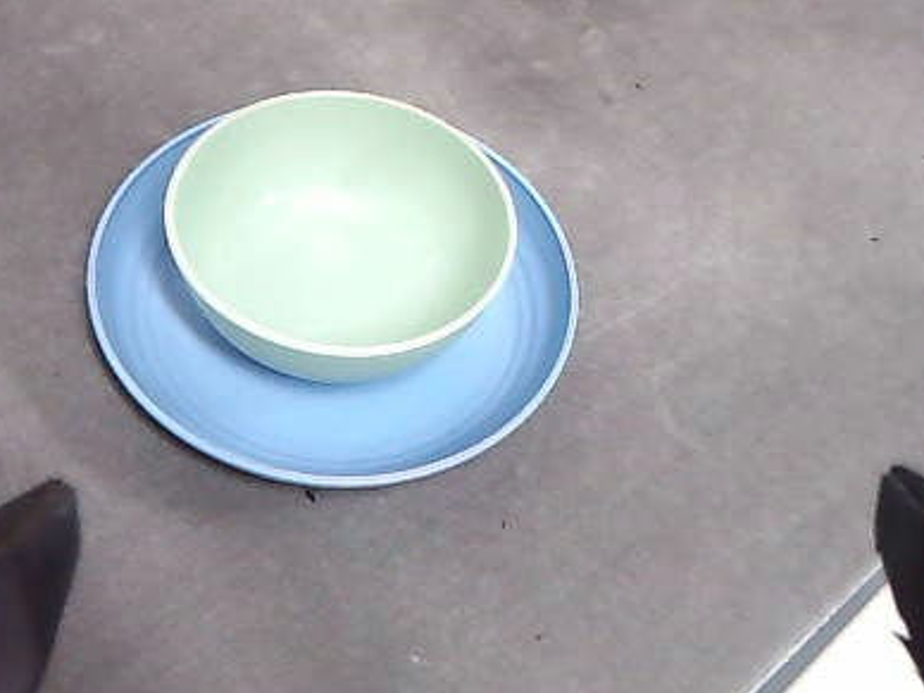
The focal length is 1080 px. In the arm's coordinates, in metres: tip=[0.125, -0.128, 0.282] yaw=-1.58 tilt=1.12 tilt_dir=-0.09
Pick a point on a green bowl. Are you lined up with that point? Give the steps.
Green bowl: pixel (339, 229)
Spot straight below the gripper: below the picture
Error right in the picture: about -0.029 m
Error up in the picture: about 0.271 m
Picture right, in the arm's axes = (cos(yaw), sin(yaw)) = (cos(-1.58), sin(-1.58)) = (-0.009, -1.000)
Picture up, in the arm's axes = (-sin(yaw), cos(yaw)) = (1.000, -0.009)
Move = error right * picture right + error up * picture up = -0.029 * (-0.009, -1.000) + 0.271 * (1.000, -0.009) = (0.271, 0.027) m
Target = tip + move = (0.125, -0.128) + (0.271, 0.027) = (0.396, -0.101) m
Length of the move = sqrt(0.271^2 + 0.027^2) = 0.272 m
Lined up (within 0.02 m)? 0.272 >= 0.02, so no
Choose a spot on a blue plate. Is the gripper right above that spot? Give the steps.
Blue plate: pixel (403, 427)
Spot straight below the gripper: below the picture
Error right in the picture: about 0.004 m
Error up in the picture: about 0.176 m
Picture right, in the arm's axes = (cos(yaw), sin(yaw)) = (cos(-1.58), sin(-1.58)) = (-0.009, -1.000)
Picture up, in the arm's axes = (-sin(yaw), cos(yaw)) = (1.000, -0.009)
Move = error right * picture right + error up * picture up = 0.004 * (-0.009, -1.000) + 0.176 * (1.000, -0.009) = (0.176, -0.006) m
Target = tip + move = (0.125, -0.128) + (0.176, -0.006) = (0.301, -0.134) m
Length of the move = sqrt(0.176^2 + (-0.006)^2) = 0.176 m
Lined up (within 0.02 m)? 0.176 >= 0.02, so no
